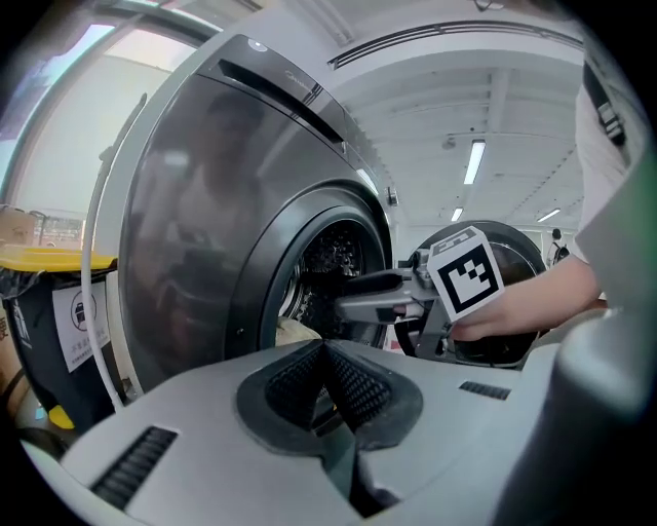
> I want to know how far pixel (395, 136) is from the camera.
193.0 cm from the camera.
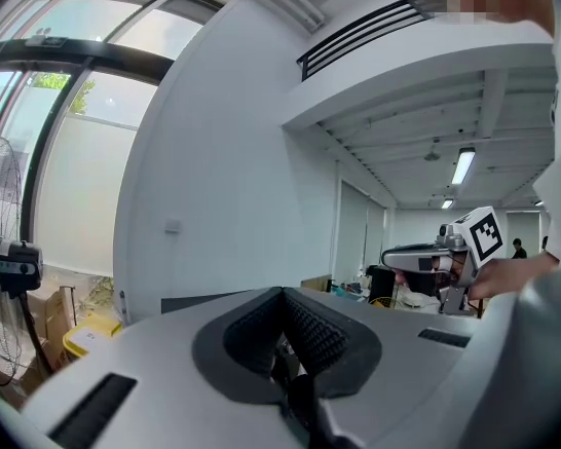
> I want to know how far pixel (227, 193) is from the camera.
116.3 cm from the camera.
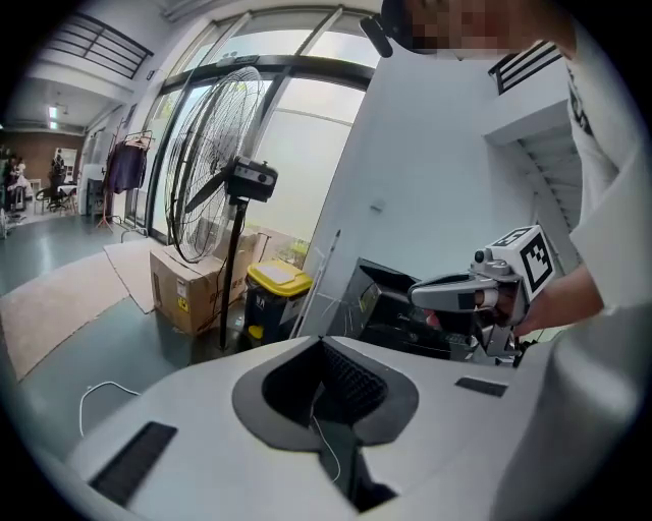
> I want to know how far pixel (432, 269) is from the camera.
116.1 cm from the camera.
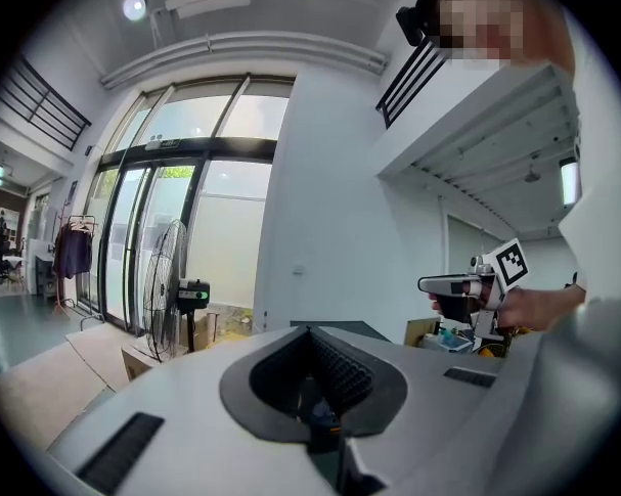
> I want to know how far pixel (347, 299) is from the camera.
146.0 cm from the camera.
